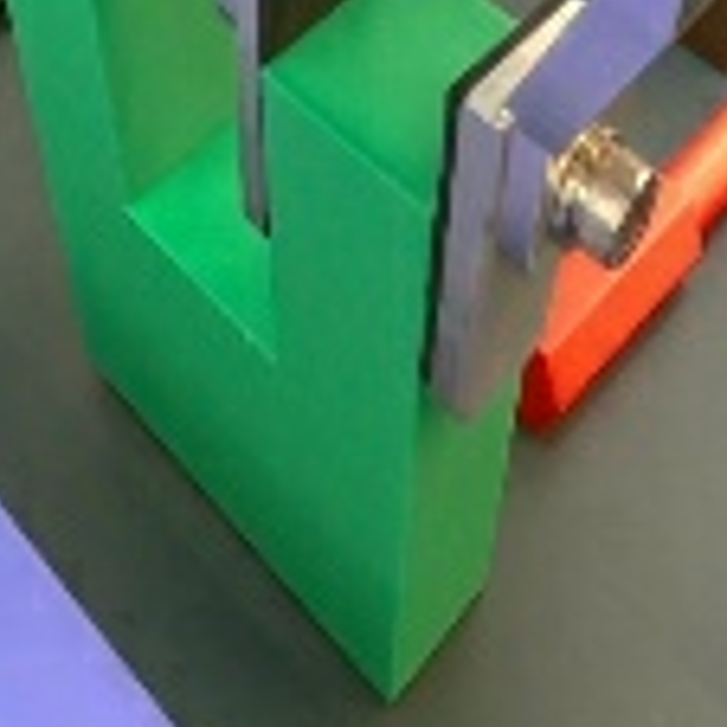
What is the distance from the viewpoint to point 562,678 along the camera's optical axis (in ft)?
0.661

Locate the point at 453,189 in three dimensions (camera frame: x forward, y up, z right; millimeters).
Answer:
(121, 15, 10)

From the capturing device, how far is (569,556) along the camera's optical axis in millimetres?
217

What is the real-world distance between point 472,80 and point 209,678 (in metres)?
0.119

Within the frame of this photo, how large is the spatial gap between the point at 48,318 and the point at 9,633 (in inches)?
4.63

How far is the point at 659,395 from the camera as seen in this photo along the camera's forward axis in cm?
23.9

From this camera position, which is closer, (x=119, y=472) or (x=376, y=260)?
(x=376, y=260)

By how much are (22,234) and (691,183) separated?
17.2 cm

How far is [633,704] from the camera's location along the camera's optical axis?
199mm

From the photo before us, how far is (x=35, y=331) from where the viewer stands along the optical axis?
25.0 centimetres

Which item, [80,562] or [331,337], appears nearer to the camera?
[331,337]

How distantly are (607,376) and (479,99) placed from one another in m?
0.138

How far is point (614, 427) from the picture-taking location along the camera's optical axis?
234 millimetres

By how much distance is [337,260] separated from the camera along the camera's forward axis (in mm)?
145

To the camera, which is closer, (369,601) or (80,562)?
(369,601)

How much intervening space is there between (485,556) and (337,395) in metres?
0.056

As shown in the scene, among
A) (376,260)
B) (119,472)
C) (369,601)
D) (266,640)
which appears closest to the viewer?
(376,260)

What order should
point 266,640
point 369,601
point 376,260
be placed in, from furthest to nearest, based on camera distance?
point 266,640 → point 369,601 → point 376,260

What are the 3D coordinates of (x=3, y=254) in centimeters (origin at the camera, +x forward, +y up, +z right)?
(26.5, 2.1, -9.5)

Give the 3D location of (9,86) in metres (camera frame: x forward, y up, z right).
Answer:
(0.300, 0.061, -0.105)

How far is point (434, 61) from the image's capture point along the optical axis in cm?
14.0

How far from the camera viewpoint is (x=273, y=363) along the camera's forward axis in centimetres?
17.5

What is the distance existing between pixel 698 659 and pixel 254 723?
9.0cm
